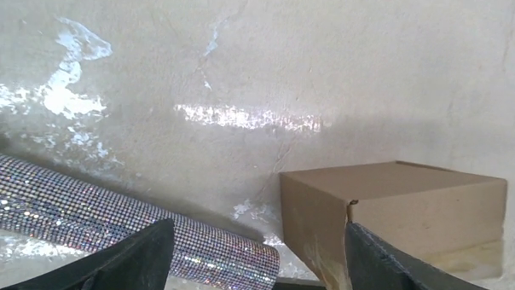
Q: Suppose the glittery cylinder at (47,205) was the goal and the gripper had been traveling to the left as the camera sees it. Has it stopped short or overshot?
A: stopped short
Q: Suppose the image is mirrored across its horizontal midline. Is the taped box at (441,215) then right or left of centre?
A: right
